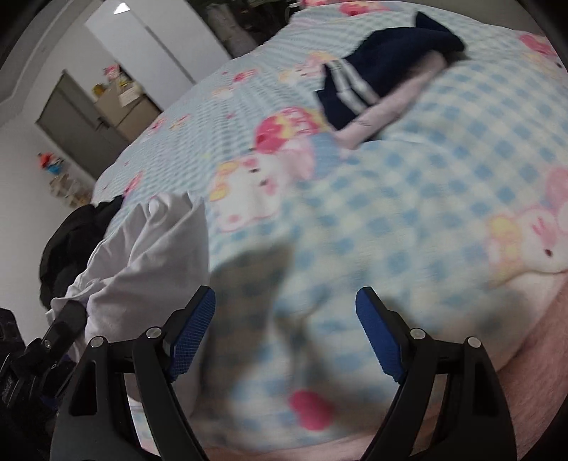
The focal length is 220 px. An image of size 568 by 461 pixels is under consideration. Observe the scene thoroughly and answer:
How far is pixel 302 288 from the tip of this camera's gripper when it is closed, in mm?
23

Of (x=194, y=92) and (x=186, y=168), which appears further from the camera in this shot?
(x=194, y=92)

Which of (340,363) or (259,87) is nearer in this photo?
(340,363)

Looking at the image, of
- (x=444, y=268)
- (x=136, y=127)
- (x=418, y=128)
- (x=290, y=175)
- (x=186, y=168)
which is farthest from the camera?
(x=136, y=127)

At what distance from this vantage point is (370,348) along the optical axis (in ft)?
0.36

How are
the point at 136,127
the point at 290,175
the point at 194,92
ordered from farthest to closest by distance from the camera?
the point at 136,127, the point at 194,92, the point at 290,175

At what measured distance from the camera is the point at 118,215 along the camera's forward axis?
21.33 inches

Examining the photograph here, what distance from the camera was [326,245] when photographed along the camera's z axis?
155 mm

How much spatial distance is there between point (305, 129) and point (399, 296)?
0.23 meters

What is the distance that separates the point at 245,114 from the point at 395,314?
0.46m

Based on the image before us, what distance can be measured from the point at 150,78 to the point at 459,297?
222.2cm

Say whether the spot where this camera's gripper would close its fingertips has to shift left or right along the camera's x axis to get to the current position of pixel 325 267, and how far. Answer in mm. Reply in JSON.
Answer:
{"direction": "right", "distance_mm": 29}

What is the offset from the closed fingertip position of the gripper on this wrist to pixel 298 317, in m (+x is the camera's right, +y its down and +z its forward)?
(0.009, 0.022, 0.012)

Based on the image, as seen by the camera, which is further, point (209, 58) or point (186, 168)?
point (209, 58)

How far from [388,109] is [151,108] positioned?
2190 mm

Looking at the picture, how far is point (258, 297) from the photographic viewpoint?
16.4 centimetres

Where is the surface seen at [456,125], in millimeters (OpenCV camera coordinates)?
(149, -91, 125)

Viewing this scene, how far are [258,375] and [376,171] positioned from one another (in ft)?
0.63

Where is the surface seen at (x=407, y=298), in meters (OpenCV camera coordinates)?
(0.077, 0.042, 0.114)

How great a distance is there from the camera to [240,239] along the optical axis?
210 mm

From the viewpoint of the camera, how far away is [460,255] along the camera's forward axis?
0.10 metres

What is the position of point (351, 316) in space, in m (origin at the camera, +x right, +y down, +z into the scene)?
(0.043, 0.054, 0.126)

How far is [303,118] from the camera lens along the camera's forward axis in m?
0.28

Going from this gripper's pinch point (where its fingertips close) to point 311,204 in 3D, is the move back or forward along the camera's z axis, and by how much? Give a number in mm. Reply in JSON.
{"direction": "forward", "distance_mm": 56}

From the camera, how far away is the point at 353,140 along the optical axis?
203 mm

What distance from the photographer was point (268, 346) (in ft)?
0.46

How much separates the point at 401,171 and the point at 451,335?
13.4 centimetres
